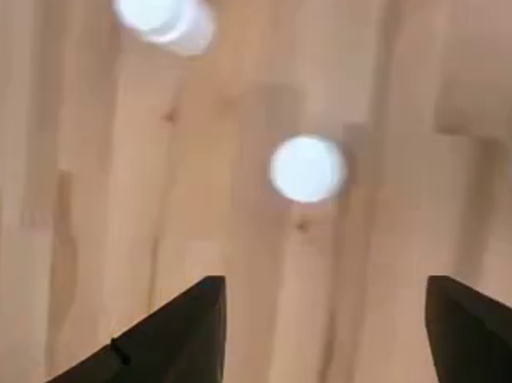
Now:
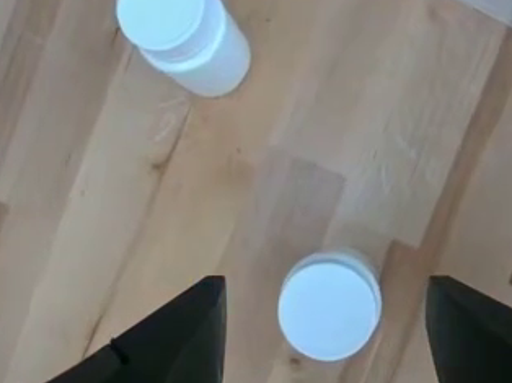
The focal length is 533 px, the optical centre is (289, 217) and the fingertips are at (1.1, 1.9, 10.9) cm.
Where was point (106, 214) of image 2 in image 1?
[142, 161]
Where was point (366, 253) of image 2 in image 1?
[330, 139]
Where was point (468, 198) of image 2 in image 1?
[393, 81]
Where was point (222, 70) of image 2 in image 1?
[197, 34]
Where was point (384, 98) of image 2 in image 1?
[316, 24]
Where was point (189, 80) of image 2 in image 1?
[176, 46]
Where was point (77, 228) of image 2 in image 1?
[124, 177]
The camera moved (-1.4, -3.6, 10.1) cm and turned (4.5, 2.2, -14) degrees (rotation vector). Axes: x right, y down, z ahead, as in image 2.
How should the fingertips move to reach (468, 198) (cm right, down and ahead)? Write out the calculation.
In image 1: (393, 81)
Lens distortion: small
Corrected for the turn = (393, 81) rotated by (-4.5, -2.2, 14) degrees = (395, 151)
Disparity in x = 395 - 468 = -73 px
Pixels from centre = 395 - 289 = 106 px
Depth = (focal length × move right - pixels from centre × move ahead) / disparity = (533 × (-1.4) - 106 × 10.1) / (-73) = (-746.2 - 1070.6) / (-73) = -1816.8 / (-73) = 24.9 cm
Right of the camera = (x - centre x) × depth / focal length = (468 - 289) × 24.9 / 533 = 8.4 cm
Down from the camera = (y - centre y) × depth / focal length = (198 - 217) × 24.9 / 533 = -0.9 cm
Offset = (right, down, depth) - fingertips = (8.4, -0.9, 24.9) - (1.1, 1.9, 10.9) = (7.3, -2.8, 14.0) cm
Between the fingers? no
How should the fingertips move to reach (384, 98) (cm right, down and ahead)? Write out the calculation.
In image 1: (316, 24)
Lens distortion: small
Corrected for the turn = (316, 24) rotated by (-4.5, -2.2, 14) degrees = (335, 80)
Disparity in x = 335 - 384 = -49 px
Pixels from centre = 335 - 289 = 46 px
Depth = (focal length × move right - pixels from centre × move ahead) / disparity = (533 × (-1.4) - 46 × 10.1) / (-49) = (-746.2 - 464.6) / (-49) = -1210.8 / (-49) = 24.7 cm
Right of the camera = (x - centre x) × depth / focal length = (384 - 289) × 24.7 / 533 = 4.4 cm
Down from the camera = (y - centre y) × depth / focal length = (98 - 217) × 24.7 / 533 = -5.5 cm
Offset = (right, down, depth) - fingertips = (4.4, -5.5, 24.7) - (1.1, 1.9, 10.9) = (3.3, -7.4, 13.8) cm
Between the fingers? no
